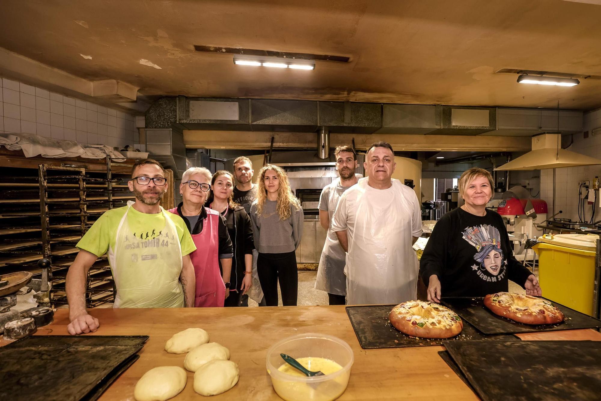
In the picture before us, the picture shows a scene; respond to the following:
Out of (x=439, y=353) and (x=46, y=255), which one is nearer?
(x=439, y=353)

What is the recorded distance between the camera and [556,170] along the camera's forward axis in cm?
527

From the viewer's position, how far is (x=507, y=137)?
18.1ft

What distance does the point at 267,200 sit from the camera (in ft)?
8.37

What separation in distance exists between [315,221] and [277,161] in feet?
4.98

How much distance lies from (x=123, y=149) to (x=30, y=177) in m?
1.41

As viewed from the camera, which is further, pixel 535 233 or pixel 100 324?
pixel 535 233

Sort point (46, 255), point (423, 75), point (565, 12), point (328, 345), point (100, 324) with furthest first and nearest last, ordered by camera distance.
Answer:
1. point (423, 75)
2. point (46, 255)
3. point (565, 12)
4. point (100, 324)
5. point (328, 345)

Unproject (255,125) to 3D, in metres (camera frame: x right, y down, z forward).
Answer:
(-0.77, -1.29, 4.50)

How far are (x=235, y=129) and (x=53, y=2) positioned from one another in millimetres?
2809

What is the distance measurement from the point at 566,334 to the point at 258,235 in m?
2.09

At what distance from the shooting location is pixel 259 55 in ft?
10.1

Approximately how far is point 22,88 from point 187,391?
14.4ft

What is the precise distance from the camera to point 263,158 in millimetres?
5199

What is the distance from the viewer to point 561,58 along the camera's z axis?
314 centimetres

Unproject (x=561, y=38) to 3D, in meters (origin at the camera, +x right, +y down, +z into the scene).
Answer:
(2.71, -1.68, 2.73)

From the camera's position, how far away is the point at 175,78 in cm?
362

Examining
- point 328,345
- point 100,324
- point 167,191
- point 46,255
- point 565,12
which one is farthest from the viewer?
point 167,191

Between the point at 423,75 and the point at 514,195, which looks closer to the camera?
the point at 423,75

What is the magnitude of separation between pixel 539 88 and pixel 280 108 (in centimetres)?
400

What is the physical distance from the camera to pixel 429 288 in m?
1.45

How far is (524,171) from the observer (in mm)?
6059

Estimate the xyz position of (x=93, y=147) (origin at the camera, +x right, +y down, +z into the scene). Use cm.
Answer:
(-269, -68, 341)
